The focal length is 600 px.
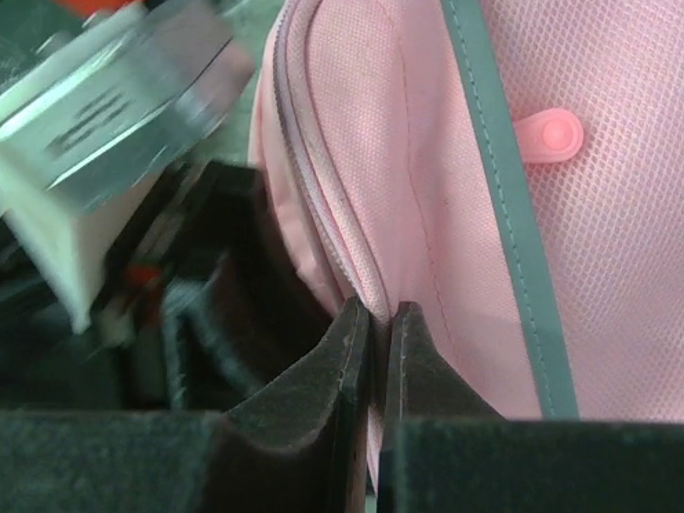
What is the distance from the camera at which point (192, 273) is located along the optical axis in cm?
15.6

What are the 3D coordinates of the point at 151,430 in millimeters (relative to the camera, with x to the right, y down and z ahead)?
(-10, 10, 35)

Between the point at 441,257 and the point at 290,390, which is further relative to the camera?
the point at 441,257

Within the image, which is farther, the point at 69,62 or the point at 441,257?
the point at 441,257

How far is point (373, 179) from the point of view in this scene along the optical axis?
0.137 meters

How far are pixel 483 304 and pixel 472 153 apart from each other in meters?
0.040

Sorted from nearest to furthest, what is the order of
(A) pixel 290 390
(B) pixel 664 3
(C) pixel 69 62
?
1. (A) pixel 290 390
2. (C) pixel 69 62
3. (B) pixel 664 3

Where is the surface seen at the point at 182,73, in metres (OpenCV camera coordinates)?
(-0.032, -0.037, 0.123)

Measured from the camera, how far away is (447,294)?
15.9 cm

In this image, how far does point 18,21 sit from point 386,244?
1.303ft

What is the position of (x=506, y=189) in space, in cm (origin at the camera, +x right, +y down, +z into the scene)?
(4.2, -1.7, 14.7)

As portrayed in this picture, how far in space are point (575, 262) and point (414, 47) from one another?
0.071 meters

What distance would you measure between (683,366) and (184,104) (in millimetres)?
156

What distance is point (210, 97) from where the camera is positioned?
0.128m

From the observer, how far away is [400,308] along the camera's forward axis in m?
0.134

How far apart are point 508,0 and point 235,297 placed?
0.350 ft

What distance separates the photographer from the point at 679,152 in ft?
0.496

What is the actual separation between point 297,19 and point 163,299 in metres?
0.076

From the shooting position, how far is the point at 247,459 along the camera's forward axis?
0.041m

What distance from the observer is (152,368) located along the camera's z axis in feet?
0.542

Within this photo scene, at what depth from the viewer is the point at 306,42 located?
0.138 metres

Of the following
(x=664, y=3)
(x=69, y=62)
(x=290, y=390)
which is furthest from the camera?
(x=664, y=3)

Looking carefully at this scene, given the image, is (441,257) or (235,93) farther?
(441,257)
